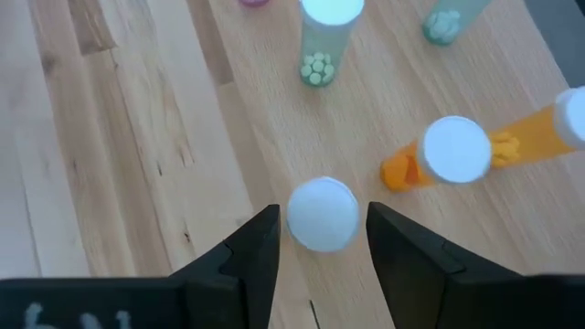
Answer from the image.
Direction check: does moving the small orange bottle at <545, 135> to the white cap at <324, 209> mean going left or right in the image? left
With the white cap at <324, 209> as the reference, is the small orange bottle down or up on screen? up
